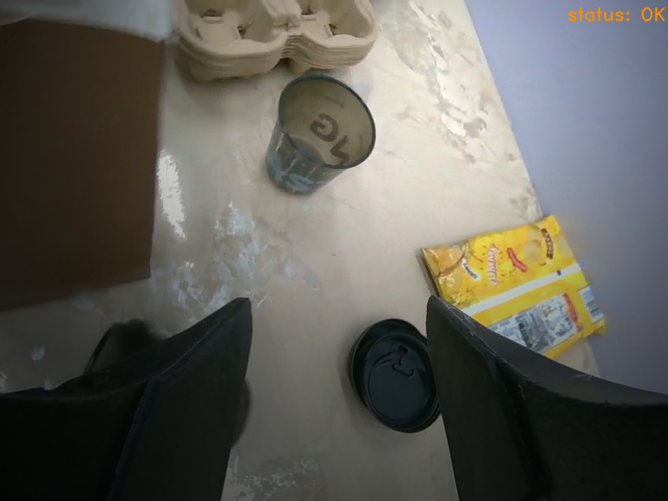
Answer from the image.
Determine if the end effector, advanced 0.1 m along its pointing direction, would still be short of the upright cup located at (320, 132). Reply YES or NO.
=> YES
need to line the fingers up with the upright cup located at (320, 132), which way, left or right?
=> Left
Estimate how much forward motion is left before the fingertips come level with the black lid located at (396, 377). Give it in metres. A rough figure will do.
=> 0.08 m
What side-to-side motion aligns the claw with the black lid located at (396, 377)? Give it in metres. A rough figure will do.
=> 0.05 m to the right
